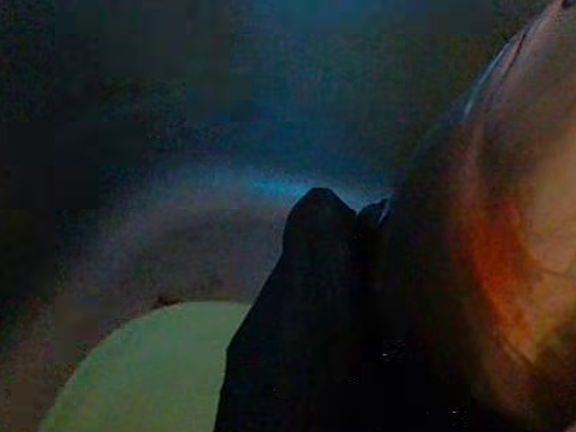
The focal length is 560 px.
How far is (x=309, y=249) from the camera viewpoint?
0.071 metres

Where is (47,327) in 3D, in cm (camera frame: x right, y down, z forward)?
(-12.6, 5.8, 29.9)

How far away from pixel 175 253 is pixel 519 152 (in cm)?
29.2

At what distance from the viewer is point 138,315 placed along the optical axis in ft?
1.026

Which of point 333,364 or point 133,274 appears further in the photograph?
point 133,274

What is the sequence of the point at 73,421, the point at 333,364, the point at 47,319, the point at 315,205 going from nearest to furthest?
the point at 333,364 → the point at 315,205 → the point at 73,421 → the point at 47,319

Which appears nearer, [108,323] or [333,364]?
[333,364]

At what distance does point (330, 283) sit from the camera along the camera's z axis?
0.217ft

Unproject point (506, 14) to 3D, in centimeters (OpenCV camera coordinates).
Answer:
(10.9, -10.0, 26.1)

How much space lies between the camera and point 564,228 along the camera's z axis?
6.2 cm

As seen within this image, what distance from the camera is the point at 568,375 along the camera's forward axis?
6.5 cm

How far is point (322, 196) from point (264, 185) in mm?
272

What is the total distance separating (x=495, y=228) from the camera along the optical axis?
67mm

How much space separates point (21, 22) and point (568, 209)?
0.256 metres

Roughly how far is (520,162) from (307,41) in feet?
0.810

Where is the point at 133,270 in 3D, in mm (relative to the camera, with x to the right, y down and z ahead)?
(-90, 31, 330)

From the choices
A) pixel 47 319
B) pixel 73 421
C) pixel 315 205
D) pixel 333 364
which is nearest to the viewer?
pixel 333 364

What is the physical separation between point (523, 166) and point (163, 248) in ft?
0.970

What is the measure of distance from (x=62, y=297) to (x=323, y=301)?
0.279 metres

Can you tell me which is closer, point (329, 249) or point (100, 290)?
point (329, 249)

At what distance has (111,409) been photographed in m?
0.255

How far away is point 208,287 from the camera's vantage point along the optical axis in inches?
12.82

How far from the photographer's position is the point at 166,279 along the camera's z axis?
329mm
